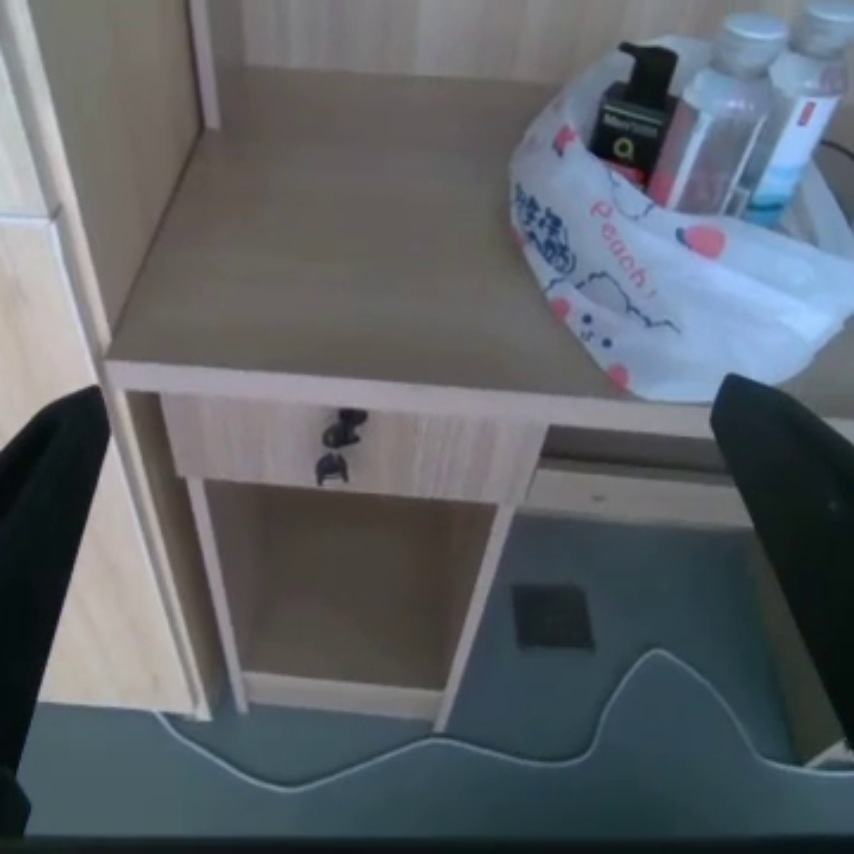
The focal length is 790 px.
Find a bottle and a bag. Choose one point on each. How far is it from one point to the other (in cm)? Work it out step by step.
Bottle: at (727, 96), depth ≈ 46.7 cm
Bag: at (696, 297), depth ≈ 47.0 cm
Offset across the image ≈ 12.2 cm
Depth offset = 47.0 − 46.7 = 0.3 cm
Total distance = √(offset across the image² + depth offset²) = √(12.2² + 0.3²) = 12.2 cm
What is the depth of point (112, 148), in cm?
49.9
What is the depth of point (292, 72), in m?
0.770
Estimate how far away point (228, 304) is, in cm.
55.2
